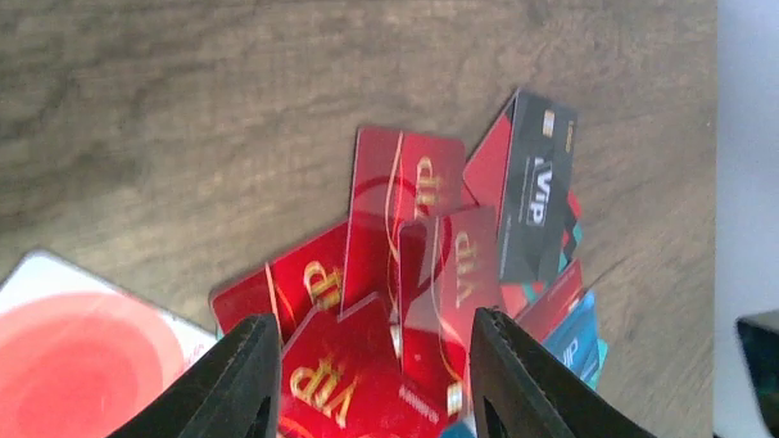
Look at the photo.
<question>Treating the picture as a map oriented with north at the top, which is further south: the red VIP card at (407,172) or the red circle?</question>
<answer>the red circle</answer>
<question>If someone viewed this photo upside down, would the black card at (540,154) look higher than the red circle to them?</question>
<answer>no</answer>
<question>As the wrist camera sees it, which direction, right or left, brings the gripper toward contact with the black card at (540,154)?</question>
<answer>right</answer>
<question>From the camera's view, does putting your hand on the left side of the red circle and pushing move the red circle toward the red VIP card at (407,172)?</question>
<answer>yes</answer>
<question>Which way should the gripper move sideways to back away from the red circle, left or right, from the camera's view?</question>
<answer>right</answer>
<question>Would the black card at (540,154) sit on the right once the photo is rotated through 180 degrees?</question>
<answer>no</answer>
